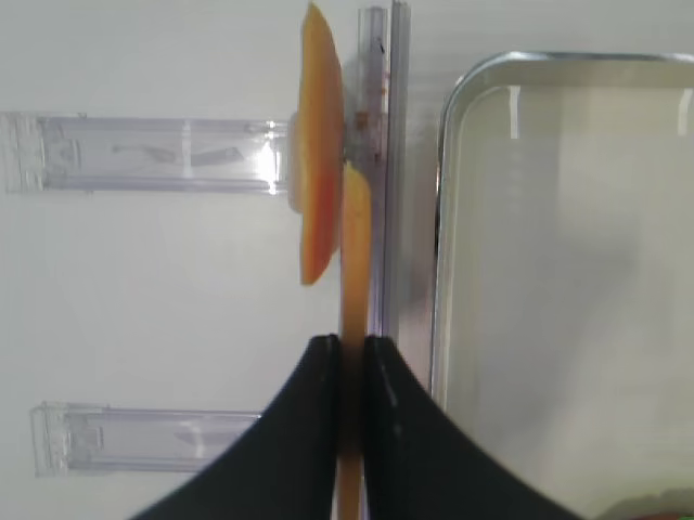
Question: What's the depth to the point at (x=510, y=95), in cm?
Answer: about 24.2 centimeters

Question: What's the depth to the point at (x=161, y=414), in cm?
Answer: about 27.9 centimeters

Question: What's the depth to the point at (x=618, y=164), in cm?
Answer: about 24.4 centimeters

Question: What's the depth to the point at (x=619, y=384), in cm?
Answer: about 26.1 centimeters

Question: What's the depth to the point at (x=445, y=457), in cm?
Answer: about 7.2 centimeters

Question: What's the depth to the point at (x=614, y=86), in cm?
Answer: about 23.9 centimeters

